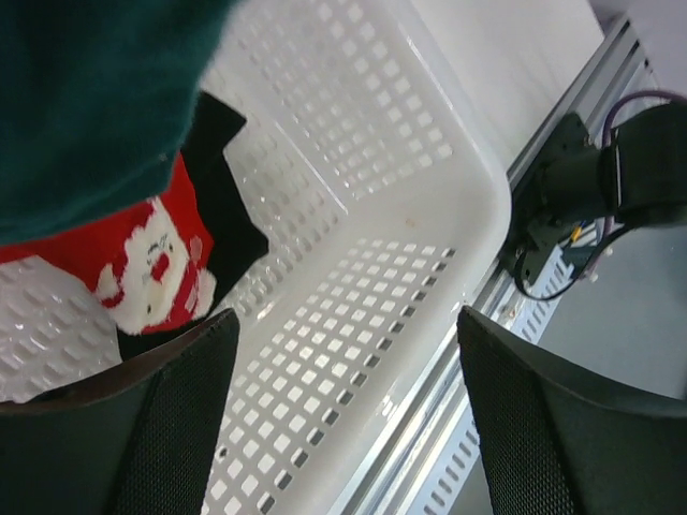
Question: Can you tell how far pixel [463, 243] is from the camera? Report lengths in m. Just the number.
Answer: 0.226

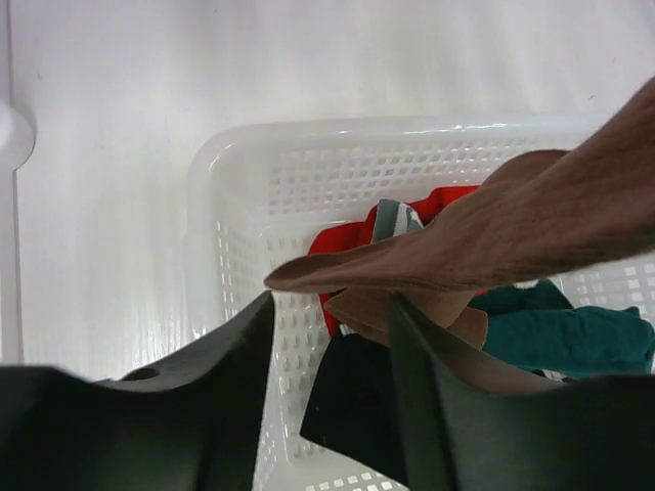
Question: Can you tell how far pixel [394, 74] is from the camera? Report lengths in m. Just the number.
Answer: 0.382

